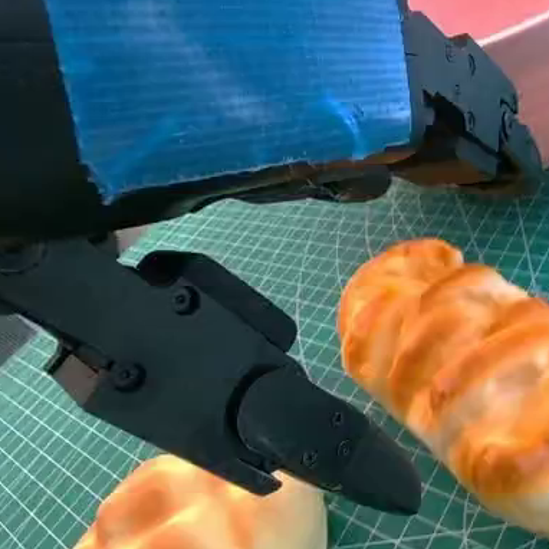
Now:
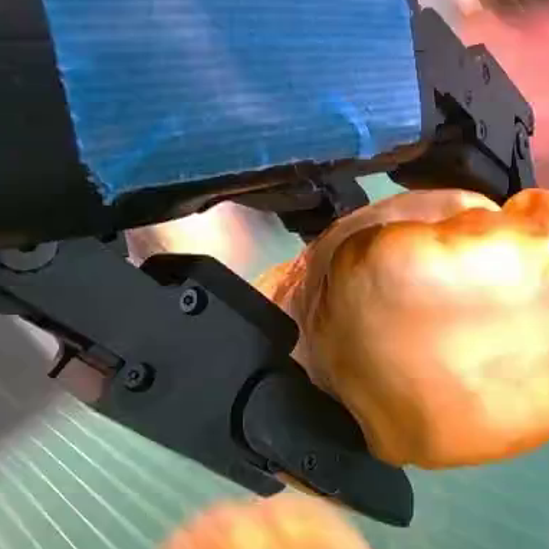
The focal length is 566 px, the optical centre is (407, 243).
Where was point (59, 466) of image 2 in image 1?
out of view
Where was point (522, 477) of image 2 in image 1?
hidden
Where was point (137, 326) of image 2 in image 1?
on the gripper
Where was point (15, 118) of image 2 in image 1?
on the gripper
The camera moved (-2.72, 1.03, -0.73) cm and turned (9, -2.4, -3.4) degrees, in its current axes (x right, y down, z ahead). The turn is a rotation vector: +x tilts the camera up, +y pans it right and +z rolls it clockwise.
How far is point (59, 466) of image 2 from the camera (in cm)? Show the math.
Match in image 1: out of view, so can't triangulate
Depth ≈ 30.1 cm
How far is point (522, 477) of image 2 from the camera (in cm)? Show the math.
Match in image 1: hidden, so can't triangulate
Depth ≈ 19.8 cm
